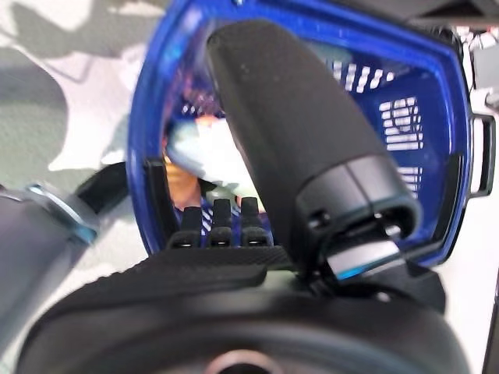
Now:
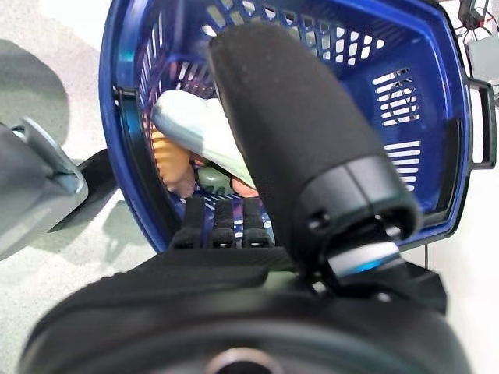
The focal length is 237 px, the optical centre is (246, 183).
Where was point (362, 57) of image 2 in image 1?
[371, 87]
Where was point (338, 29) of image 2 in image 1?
[351, 64]
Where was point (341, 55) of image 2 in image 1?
[350, 85]
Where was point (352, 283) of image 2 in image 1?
on the gripper
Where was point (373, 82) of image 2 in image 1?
[380, 109]
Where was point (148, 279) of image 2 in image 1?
on the gripper
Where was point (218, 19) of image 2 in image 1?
hidden
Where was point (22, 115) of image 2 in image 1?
[29, 133]
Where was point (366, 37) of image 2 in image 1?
[377, 71]
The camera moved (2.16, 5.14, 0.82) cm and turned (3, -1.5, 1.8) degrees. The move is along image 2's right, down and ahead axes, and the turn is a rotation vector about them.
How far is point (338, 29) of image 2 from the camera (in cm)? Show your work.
Match in image 1: (351, 64)
Lens distortion: small
Corrected for the turn = (351, 64) rotated by (-3, 1.5, -1.8) degrees = (352, 75)
Disparity in y = 75 − 29 = 46 px
Pixels from centre = 75 − 183 = -108 px
Depth = (focal length × move down − pixels from centre × move ahead) / disparity = (237 × 5.14 − (-108) × 0.82) / 46 = (1218.18 − (-88.56)) / 46 = 1306.74 / 46 = 28.4 cm
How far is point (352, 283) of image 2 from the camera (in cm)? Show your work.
Match in image 1: it moves with the camera, so can't triangulate
Estimated depth ≈ 5.5 cm
